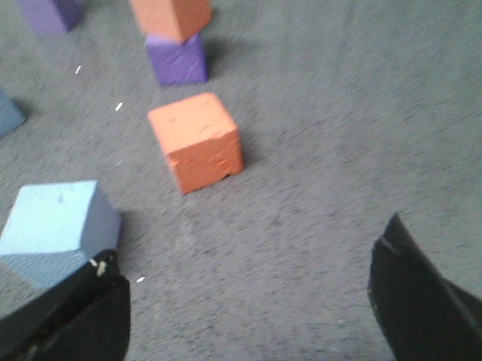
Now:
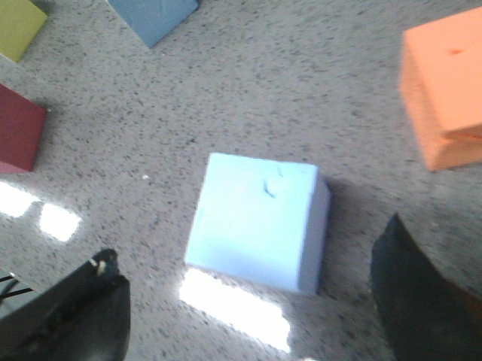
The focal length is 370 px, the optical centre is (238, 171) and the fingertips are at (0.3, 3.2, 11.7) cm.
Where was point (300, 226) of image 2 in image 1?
[83, 214]
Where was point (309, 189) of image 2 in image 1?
[90, 194]
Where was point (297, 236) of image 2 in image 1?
[80, 220]
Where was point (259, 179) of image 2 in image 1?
[55, 195]
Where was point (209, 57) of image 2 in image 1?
[32, 150]
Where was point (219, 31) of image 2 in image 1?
[41, 134]
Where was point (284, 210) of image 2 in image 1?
[71, 208]
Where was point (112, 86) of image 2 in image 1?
out of view
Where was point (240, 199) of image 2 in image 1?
[40, 209]
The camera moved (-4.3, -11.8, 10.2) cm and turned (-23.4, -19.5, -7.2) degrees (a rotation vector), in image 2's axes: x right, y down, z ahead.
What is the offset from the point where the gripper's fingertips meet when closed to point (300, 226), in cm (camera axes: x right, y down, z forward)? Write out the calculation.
In image 1: (83, 214)
Lens distortion: small
Corrected for the turn = (83, 214) rotated by (23.4, 19.5, 7.2) degrees = (220, 49)
Shift in y = 49 - 226 = -177 px
Pixels from centre = 49 - 171 = -122 px
Depth = (focal length * move down - pixels from centre * move ahead) / shift = (370 * (-11.8) - (-122) * 10.2) / (-177) = (-4366 - (-1244.4)) / (-177) = -3121.6 / (-177) = 17.6 cm
Right of the camera = (x - centre x) * depth / focal length = (300 - 238) * 17.6 / 370 = 2.9 cm
Down from the camera = (y - centre y) * depth / focal length = (226 - 171) * 17.6 / 370 = 2.6 cm
Offset = (right, down, depth) - fingertips = (2.9, 2.6, 17.6) - (0.3, 3.2, 11.7) = (2.6, -0.6, 5.9) cm
Is that point where the fingertips would close? no
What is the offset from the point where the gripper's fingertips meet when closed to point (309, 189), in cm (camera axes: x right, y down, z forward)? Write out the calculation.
In image 1: (90, 194)
Lens distortion: small
Corrected for the turn = (90, 194) rotated by (23.4, 19.5, 7.2) degrees = (227, 29)
Shift in y = 29 - 189 = -160 px
Pixels from centre = 29 - 171 = -142 px
Depth = (focal length * move down - pixels from centre * move ahead) / shift = (370 * (-11.8) - (-142) * 10.2) / (-160) = (-4366 - (-1448.4)) / (-160) = -2917.6 / (-160) = 18.2 cm
Right of the camera = (x - centre x) * depth / focal length = (309 - 238) * 18.2 / 370 = 3.5 cm
Down from the camera = (y - centre y) * depth / focal length = (189 - 171) * 18.2 / 370 = 0.9 cm
Offset = (right, down, depth) - fingertips = (3.5, 0.9, 18.2) - (0.3, 3.2, 11.7) = (3.2, -2.3, 6.5) cm
Is that point where the fingertips would close? no
